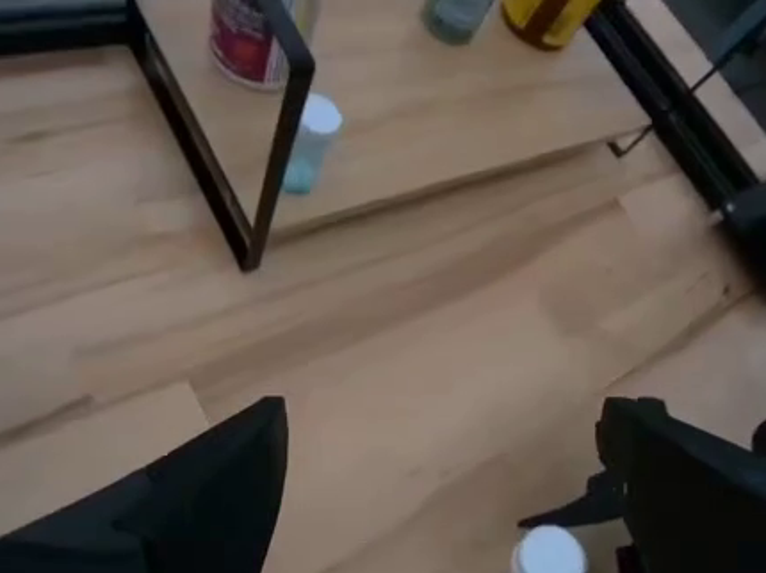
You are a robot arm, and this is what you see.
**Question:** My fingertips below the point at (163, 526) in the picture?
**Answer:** no

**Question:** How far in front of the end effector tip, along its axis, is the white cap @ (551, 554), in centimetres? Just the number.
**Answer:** 15.4

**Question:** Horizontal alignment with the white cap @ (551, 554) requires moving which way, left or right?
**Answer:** right

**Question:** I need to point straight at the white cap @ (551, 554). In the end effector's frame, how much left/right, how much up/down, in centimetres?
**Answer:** right: 7.2, then down: 16.7

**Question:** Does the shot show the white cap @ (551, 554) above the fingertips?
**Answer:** no

